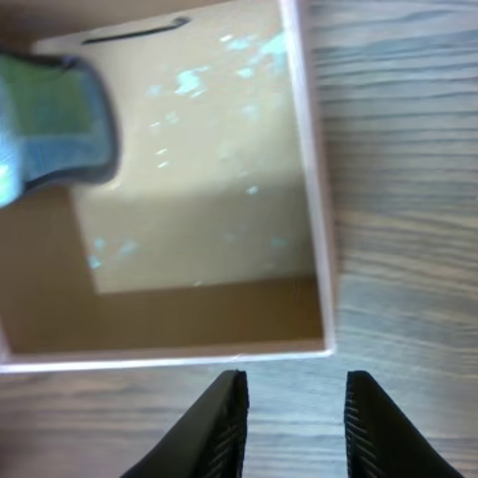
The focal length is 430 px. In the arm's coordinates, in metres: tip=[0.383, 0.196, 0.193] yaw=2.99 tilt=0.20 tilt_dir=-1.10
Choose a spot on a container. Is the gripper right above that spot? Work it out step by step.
Container: at (161, 267)
Where the gripper would land: (325, 212)
Offset right in the picture ≈ -0.118 m
Offset up in the picture ≈ -0.046 m
Picture right, in the arm's axes = (cos(yaw), sin(yaw)) = (cos(2.99), sin(2.99)) = (-0.989, 0.151)
Picture up, in the arm's axes = (-sin(yaw), cos(yaw)) = (-0.151, -0.989)
Move = offset right * picture right + offset up * picture up = -0.118 * (-0.989, 0.151) + (-0.046) * (-0.151, -0.989) = (0.124, 0.028) m
New position = tip + move = (0.383, 0.196) + (0.124, 0.028) = (0.507, 0.224) m
Length of the move = sqrt(0.124^2 + 0.028^2) = 0.127 m
Lined up (within 0.02 m)? 0.127 >= 0.02, so no
